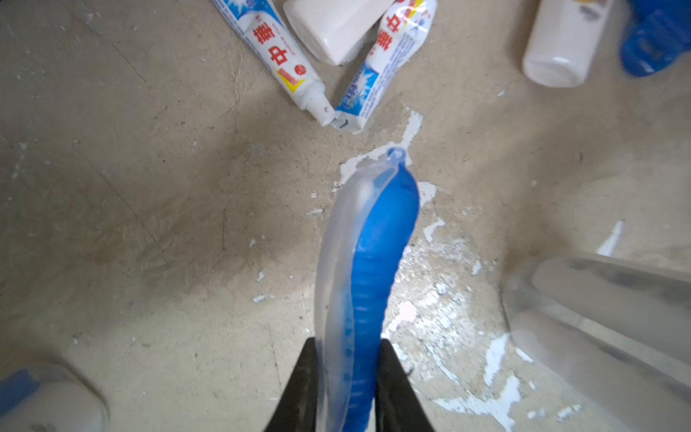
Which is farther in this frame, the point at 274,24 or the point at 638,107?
the point at 638,107

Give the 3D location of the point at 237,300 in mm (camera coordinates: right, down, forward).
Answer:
(-66, 48, 161)

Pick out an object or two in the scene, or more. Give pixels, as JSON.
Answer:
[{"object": "blue toothbrush", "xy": [362, 279]}]

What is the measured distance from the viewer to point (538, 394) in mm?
188

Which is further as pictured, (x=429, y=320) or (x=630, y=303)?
(x=429, y=320)

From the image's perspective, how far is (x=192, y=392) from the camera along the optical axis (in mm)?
164

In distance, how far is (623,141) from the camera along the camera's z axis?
17.7 centimetres

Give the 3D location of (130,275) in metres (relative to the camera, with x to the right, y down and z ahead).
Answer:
(-0.126, 0.032, 0.154)

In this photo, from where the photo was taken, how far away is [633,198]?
182mm

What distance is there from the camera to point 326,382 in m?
0.081

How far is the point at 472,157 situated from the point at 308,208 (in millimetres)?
110

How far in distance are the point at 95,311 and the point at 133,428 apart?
7.1cm

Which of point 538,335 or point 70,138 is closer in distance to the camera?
point 70,138

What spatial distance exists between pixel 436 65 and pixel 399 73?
0.024 m

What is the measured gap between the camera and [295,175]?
6.22 inches

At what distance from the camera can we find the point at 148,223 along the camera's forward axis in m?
0.153

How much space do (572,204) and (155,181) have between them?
0.874 ft

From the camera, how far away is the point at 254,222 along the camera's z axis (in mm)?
158
